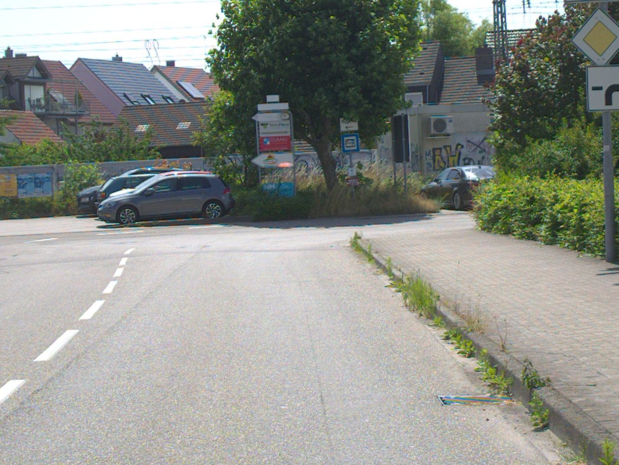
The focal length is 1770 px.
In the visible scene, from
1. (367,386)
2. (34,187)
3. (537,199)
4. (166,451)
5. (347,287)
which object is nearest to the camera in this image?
(166,451)

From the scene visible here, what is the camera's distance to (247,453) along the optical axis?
32.3 feet

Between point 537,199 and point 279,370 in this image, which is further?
point 537,199

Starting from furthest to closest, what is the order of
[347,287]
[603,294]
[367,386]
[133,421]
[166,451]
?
[347,287] → [603,294] → [367,386] → [133,421] → [166,451]

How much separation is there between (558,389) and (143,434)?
2632mm

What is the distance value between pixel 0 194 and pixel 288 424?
174 feet

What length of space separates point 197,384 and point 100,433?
2.27 m

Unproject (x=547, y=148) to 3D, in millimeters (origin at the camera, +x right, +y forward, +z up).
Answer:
(4756, 35361, 1663)

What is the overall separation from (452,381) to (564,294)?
587 cm

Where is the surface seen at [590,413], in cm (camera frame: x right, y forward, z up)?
(160, 1011, -102)

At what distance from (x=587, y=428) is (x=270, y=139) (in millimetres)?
48100

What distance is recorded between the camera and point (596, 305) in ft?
55.7

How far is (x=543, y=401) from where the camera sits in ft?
36.6

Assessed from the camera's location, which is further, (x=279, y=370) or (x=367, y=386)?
(x=279, y=370)

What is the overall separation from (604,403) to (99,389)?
13.5 feet

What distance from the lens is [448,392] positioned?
1232 cm

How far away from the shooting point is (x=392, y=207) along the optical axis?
55562mm

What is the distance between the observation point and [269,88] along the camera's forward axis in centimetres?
5567

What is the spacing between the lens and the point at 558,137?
115ft

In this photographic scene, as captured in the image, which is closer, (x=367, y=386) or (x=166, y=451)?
(x=166, y=451)

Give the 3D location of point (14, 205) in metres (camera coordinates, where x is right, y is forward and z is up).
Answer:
(-10.50, 62.79, 0.96)

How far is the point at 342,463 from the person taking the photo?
9595 mm

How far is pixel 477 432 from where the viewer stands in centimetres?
1042
